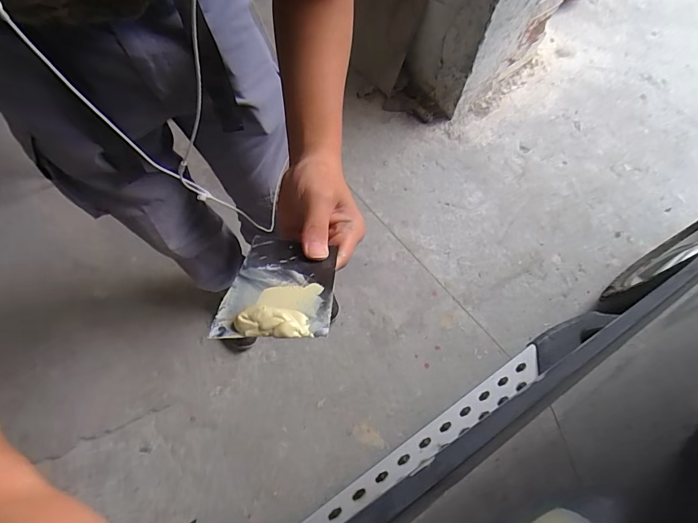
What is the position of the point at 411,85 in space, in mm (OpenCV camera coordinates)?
(230, -648, 1464)

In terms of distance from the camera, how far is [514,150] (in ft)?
4.575

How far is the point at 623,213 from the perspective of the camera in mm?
1304

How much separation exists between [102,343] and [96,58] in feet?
2.829

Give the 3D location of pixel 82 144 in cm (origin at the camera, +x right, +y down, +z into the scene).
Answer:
(-35.9, -15.8, 53.6)

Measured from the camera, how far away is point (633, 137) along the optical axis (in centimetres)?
142.6

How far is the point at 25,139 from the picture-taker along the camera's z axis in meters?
0.539

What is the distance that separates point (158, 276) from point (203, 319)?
19.6 centimetres

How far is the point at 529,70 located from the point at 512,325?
1022mm

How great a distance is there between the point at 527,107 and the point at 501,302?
0.787 m

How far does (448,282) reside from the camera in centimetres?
120.7

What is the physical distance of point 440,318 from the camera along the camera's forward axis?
1.165 metres

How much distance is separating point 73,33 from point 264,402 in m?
0.881

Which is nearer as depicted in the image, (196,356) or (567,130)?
(196,356)

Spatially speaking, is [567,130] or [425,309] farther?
[567,130]

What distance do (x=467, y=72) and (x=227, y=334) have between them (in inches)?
50.19

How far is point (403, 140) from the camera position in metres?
1.401

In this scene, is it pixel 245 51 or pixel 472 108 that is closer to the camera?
pixel 245 51

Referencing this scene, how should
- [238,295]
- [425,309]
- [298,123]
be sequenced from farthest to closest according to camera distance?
[425,309] → [298,123] → [238,295]

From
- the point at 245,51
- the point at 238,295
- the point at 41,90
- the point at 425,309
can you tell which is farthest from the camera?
the point at 425,309

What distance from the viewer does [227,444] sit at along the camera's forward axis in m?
1.010

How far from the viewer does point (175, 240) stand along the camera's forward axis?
2.597 feet

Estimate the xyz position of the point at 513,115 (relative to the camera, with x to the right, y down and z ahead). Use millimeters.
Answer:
(606, -540, 1468)
